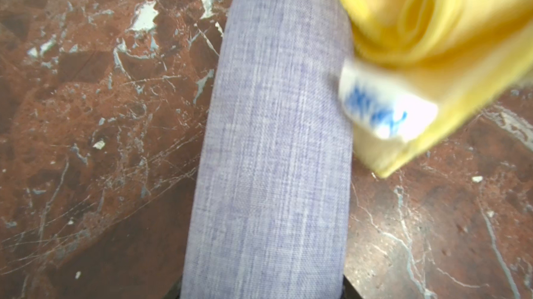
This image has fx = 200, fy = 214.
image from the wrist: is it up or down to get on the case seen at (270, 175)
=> up
